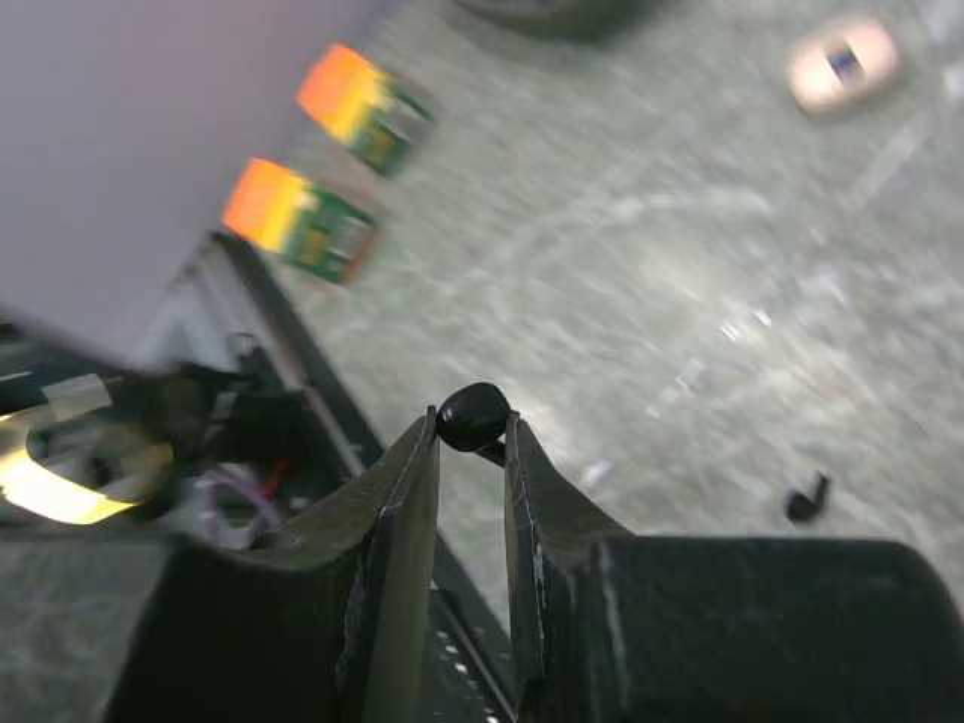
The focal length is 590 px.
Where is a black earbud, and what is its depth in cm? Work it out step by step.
Pixel: (805, 508)
Endpoints: (789, 520), (831, 478)
Span in pixels = √((831 − 789)² + (520 − 478)²) = 59 px
Actual span ≈ 3.0 cm
Distance = focal length × actual span ÷ span in pixels = 590 × 3.0 ÷ 59 = 30.0 cm
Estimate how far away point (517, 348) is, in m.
0.434
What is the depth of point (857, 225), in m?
0.329
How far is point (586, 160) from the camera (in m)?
0.441
